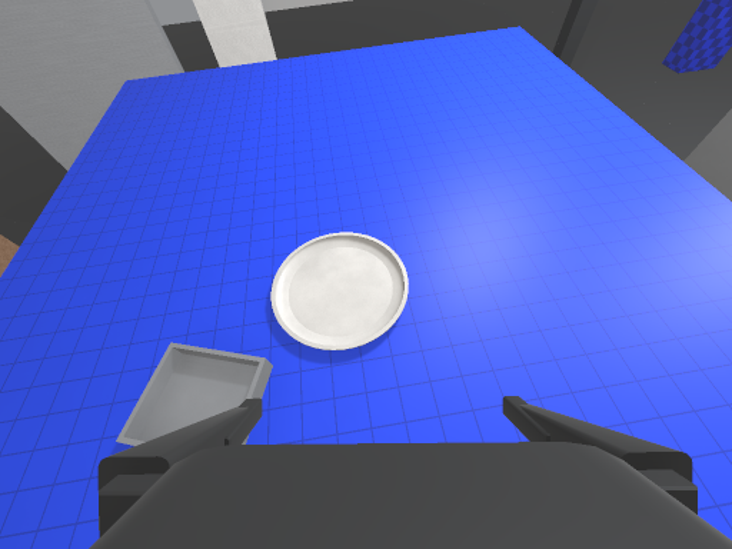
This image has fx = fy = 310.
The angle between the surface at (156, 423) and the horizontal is 1°.
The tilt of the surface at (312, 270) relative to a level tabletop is 0°.
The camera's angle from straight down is 34°.
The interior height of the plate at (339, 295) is 9 mm.
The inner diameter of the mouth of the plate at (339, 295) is 159 mm.
